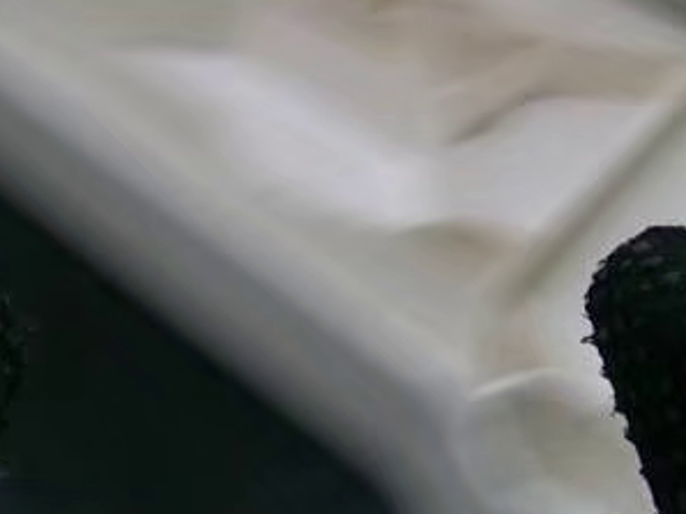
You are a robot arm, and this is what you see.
Q: Tell me if the point at [284, 499] is farther away than the point at [5, 180]. Answer yes or no.
A: No.
Q: Tell me if the point at [65, 236] is farther away than the point at [682, 266]. Answer yes or no.
A: Yes.
Q: Tell me if the point at [654, 427] is farther away than the point at [291, 436]. Answer yes or no.
A: No.
Q: I need the actual distance from the point at [291, 436] to the point at [682, 266], not the on-screen one. (in centimeters)
A: Measured in 3D, the distance from the point at [291, 436] to the point at [682, 266] is 19.5 cm.
